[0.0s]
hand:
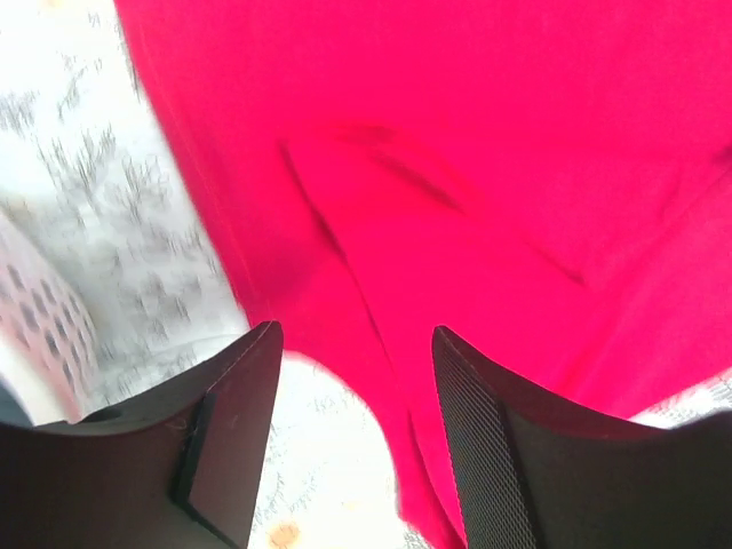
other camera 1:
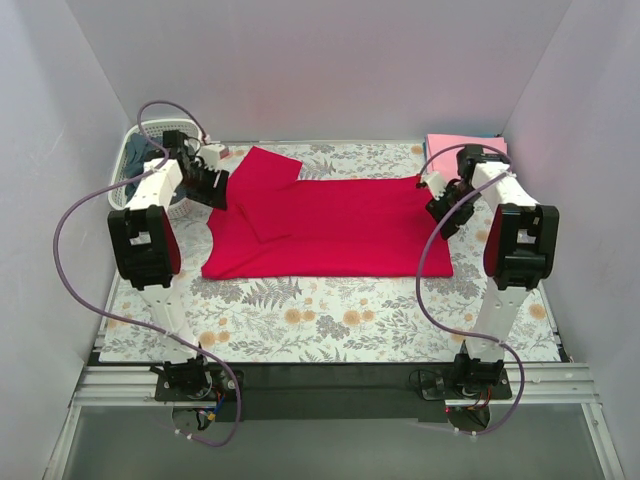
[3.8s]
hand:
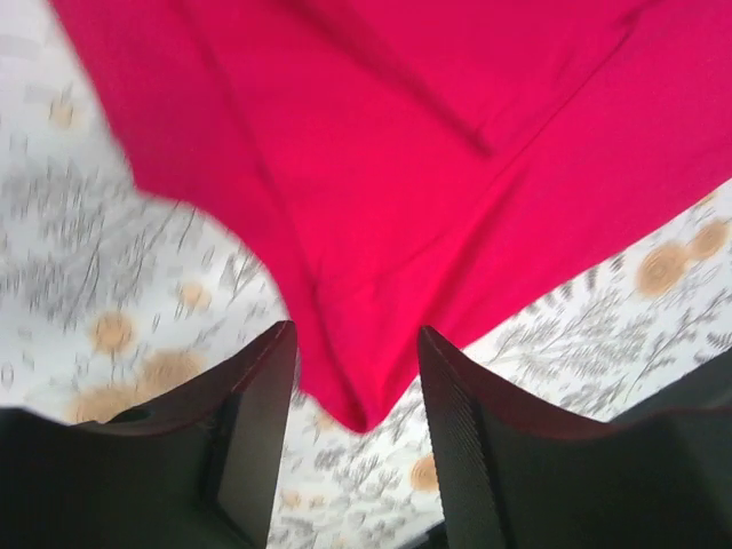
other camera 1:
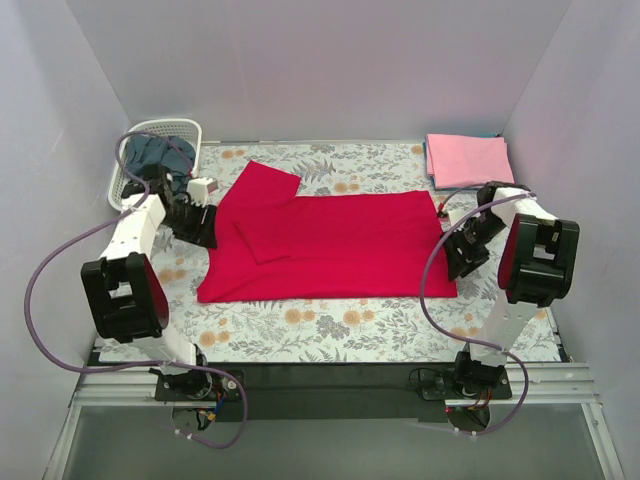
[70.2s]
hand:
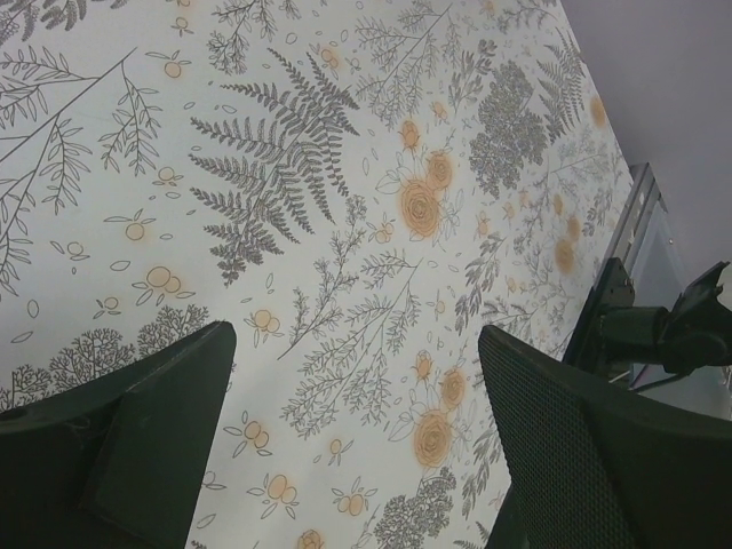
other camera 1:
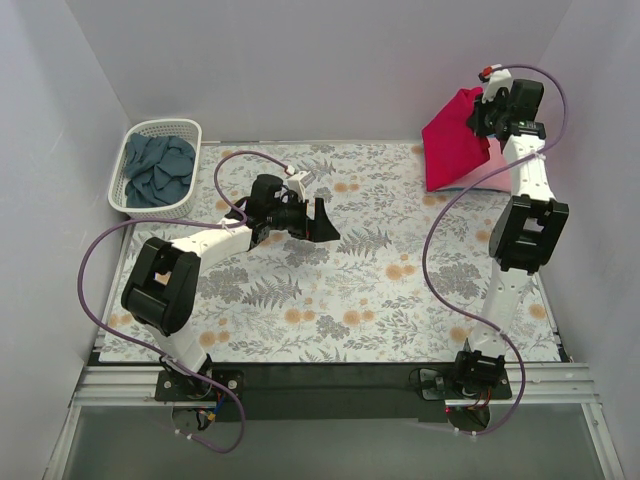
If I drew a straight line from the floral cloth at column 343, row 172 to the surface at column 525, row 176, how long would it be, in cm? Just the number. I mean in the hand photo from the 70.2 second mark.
22.5
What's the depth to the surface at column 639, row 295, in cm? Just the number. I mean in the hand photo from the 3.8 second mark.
31.6
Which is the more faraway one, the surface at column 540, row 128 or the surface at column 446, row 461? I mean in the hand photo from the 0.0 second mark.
surface at column 446, row 461
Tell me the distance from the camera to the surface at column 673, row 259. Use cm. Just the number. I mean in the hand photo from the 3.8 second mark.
31.1
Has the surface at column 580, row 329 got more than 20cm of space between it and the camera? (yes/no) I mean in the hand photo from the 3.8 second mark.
Yes
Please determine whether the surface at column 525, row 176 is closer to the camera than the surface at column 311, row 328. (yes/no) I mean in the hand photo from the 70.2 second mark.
No
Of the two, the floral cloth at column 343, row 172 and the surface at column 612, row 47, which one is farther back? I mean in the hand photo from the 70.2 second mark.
surface at column 612, row 47
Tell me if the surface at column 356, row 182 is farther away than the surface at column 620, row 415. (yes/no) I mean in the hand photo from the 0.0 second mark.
No
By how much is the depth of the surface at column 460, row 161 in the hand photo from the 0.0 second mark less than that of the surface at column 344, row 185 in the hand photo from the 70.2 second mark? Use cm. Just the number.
9.0
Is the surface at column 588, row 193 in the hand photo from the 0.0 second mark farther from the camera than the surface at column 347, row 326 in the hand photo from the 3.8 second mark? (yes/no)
No
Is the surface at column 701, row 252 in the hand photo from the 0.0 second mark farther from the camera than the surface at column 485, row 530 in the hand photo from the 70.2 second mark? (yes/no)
No
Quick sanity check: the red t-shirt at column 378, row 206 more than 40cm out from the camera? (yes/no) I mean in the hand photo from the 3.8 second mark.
No
